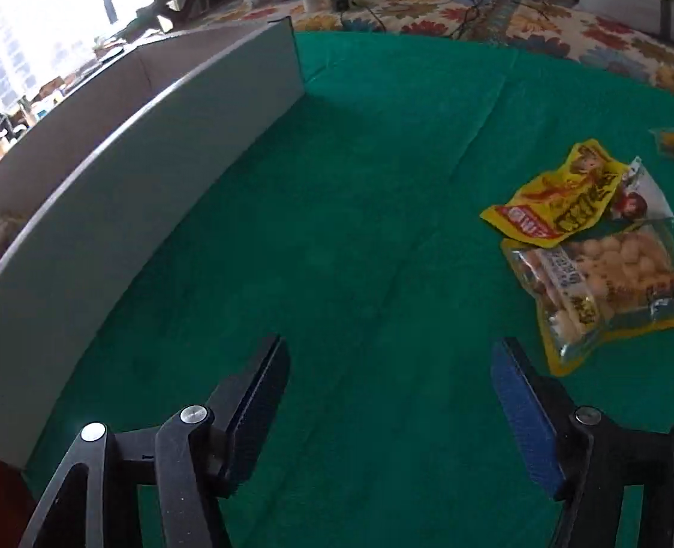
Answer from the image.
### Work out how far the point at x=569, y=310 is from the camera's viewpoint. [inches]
6.8 inches.

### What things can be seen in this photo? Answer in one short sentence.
A white open box, some packaged snacks, a green cloth, a floral fabric and two dark gripper fingers are in view.

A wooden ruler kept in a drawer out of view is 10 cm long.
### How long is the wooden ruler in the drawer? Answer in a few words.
10 cm long

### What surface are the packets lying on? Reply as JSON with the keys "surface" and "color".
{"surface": "cloth-like covering", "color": "green"}

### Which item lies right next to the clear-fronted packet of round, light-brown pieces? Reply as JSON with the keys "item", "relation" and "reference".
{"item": "yellow and red packet", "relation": "next to", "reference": "clear-fronted packet of round, light-brown pieces"}

